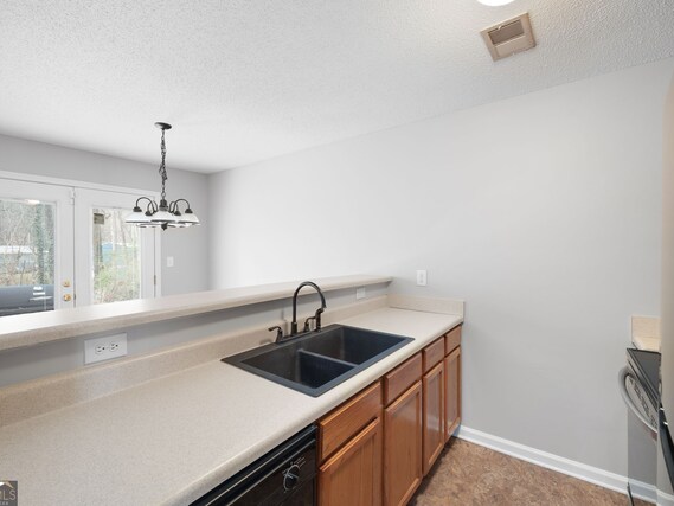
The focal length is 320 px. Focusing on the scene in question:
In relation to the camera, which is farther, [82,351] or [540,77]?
[540,77]

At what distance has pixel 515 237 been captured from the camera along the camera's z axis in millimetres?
2251

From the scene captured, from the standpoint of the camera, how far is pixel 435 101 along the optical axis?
7.60 ft

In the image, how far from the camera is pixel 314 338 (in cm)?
180

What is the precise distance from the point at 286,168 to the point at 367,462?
2954 millimetres

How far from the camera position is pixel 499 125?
2.31m

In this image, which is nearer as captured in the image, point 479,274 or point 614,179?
point 614,179

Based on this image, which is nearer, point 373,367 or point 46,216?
point 373,367

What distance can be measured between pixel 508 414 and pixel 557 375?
0.42 metres

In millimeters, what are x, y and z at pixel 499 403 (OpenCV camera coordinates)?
(1122, 1047, 2311)

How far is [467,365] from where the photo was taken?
7.97ft

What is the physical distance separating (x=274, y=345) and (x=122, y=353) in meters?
0.67

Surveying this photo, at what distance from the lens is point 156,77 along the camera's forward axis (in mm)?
1922

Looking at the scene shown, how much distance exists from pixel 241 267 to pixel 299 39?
9.63 ft

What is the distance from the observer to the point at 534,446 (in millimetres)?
2191

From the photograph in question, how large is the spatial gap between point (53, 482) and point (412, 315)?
6.98ft

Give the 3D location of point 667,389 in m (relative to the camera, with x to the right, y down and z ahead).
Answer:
(0.73, 0.30, 0.76)

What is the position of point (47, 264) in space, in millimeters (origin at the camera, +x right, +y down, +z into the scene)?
(-2858, 117, 3050)

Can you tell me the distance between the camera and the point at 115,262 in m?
3.59

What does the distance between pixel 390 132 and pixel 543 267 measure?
5.15 feet

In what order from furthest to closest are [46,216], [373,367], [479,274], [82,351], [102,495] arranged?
1. [46,216]
2. [479,274]
3. [373,367]
4. [82,351]
5. [102,495]

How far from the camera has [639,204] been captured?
190cm

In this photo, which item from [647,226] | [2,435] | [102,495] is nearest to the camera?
[102,495]
